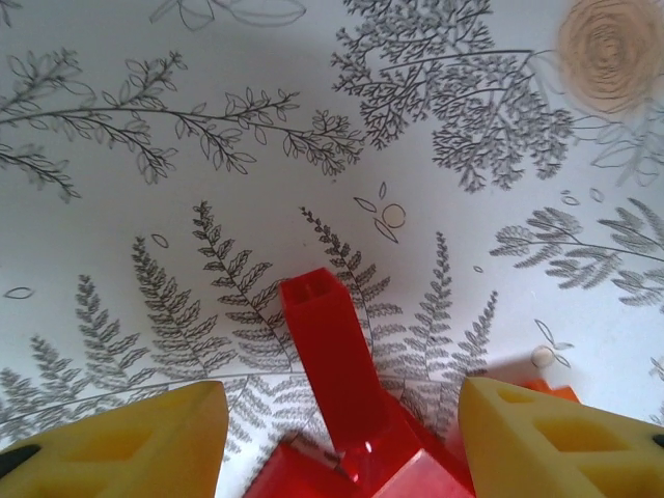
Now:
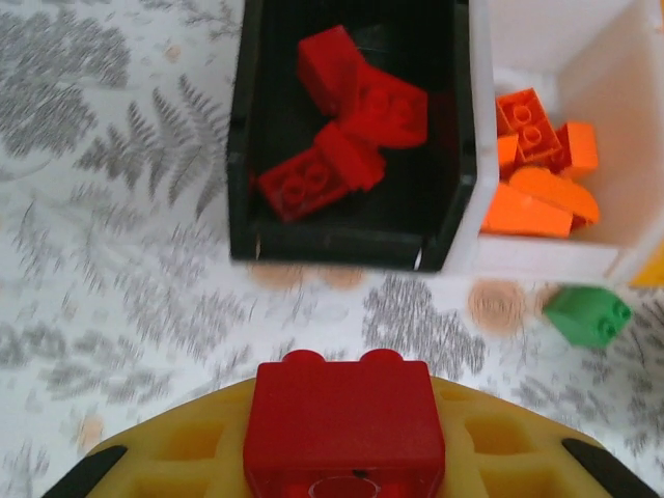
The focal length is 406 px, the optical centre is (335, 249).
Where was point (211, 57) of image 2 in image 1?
out of view
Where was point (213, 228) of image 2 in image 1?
out of view
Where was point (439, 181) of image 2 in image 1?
out of view
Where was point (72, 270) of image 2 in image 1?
out of view
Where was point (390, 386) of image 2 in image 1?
on the gripper
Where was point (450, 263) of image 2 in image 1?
out of view
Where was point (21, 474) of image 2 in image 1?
out of view
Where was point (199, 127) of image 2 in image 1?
out of view
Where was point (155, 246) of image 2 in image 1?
out of view
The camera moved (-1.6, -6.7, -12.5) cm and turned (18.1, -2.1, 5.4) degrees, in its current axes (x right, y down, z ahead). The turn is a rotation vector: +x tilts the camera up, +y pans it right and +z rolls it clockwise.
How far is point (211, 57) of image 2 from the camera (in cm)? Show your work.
Same point in image 1: out of view, so can't triangulate
Depth by eye ≈ 27.7 cm
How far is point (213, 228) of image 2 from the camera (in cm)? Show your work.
Same point in image 1: out of view, so can't triangulate
Depth by eye ≈ 25.2 cm
